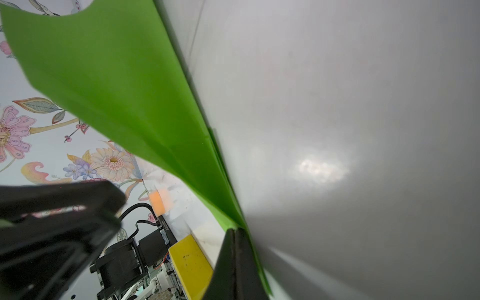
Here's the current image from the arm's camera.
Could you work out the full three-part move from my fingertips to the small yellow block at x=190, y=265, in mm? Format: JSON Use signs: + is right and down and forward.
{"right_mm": -46, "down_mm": 107, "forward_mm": 45}
